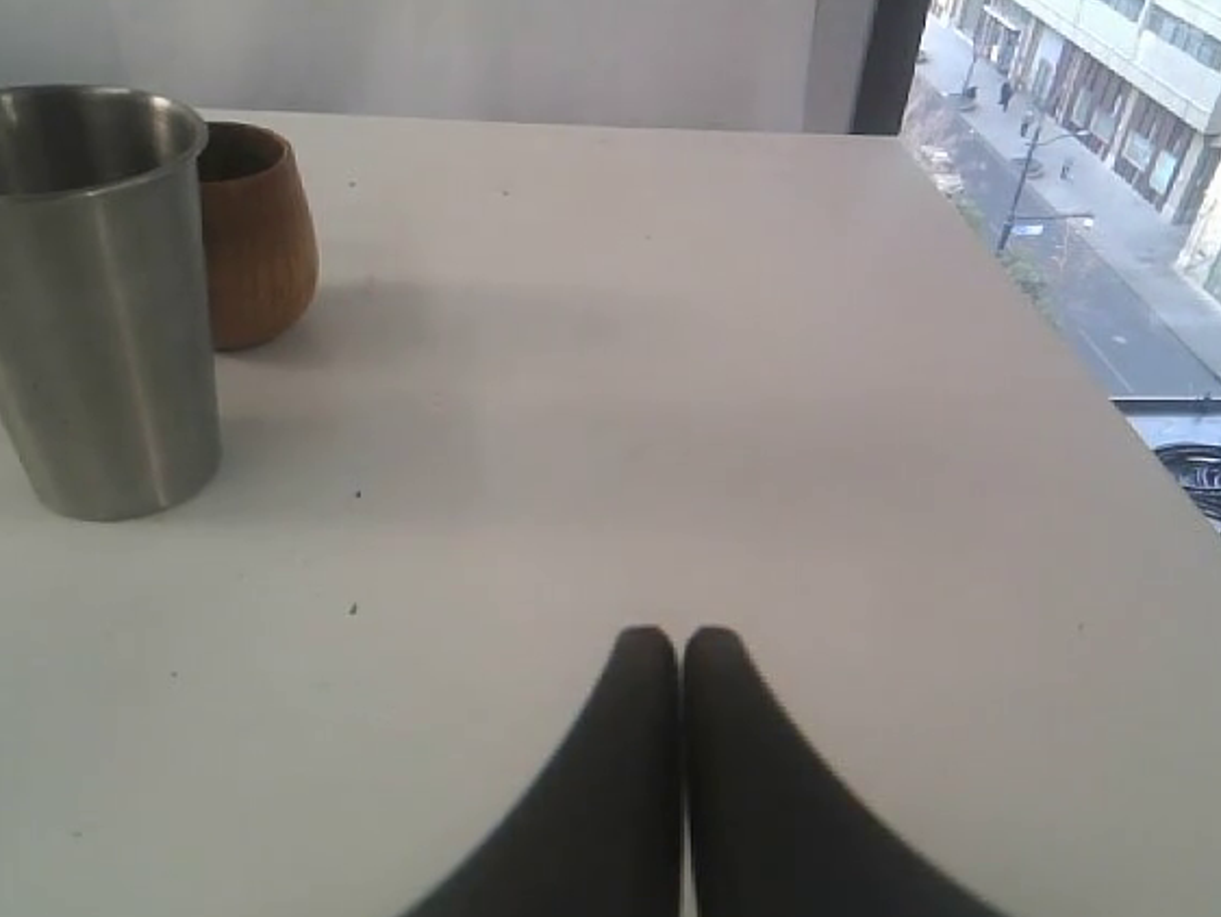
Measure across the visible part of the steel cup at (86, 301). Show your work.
True size ≈ 15.0 cm
Opposite edges: (78, 87), (96, 521)
Apparent size = sqrt((96 - 78)^2 + (521 - 87)^2) = 434 px
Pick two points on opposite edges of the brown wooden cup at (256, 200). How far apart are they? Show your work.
True size ≈ 9.3 cm
Opposite edges: (249, 125), (269, 339)
Apparent size = sqrt((269 - 249)^2 + (339 - 125)^2) = 215 px
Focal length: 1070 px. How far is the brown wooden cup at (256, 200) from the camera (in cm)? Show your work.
Depth = focal length * true size / apparent size = 1070 * 9.3 / 215 = 46.3 cm
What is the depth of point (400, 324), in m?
0.526
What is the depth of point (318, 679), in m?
0.340
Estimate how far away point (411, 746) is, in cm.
32.3
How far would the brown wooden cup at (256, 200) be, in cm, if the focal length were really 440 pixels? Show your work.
Depth = focal length * true size / apparent size = 440 * 9.3 / 215 = 19.0 cm
